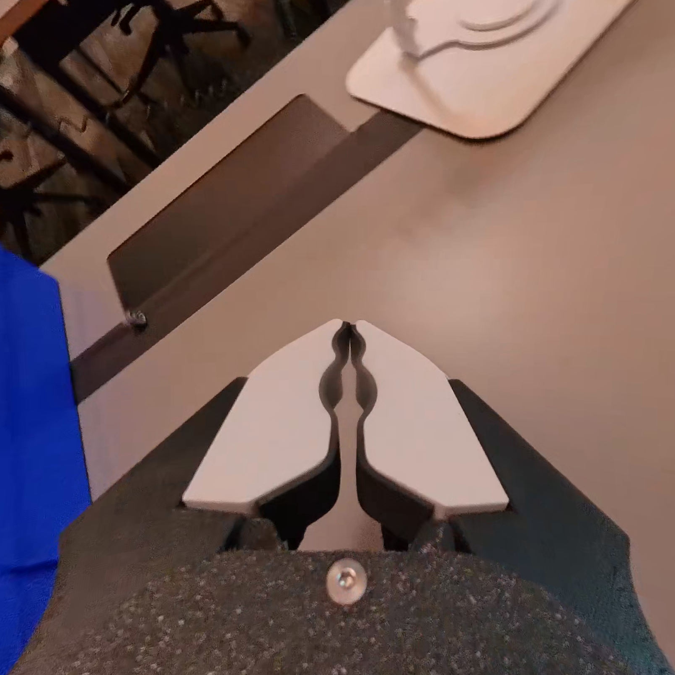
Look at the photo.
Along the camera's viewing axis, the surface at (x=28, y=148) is 2.327 m out.
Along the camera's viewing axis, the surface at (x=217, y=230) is 0.309 m out.
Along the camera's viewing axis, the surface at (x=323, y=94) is 0.320 m out.
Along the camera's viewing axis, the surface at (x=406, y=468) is 0.069 m out.
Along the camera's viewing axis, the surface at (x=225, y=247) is 0.298 m out.
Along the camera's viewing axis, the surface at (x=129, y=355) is 0.294 m out.
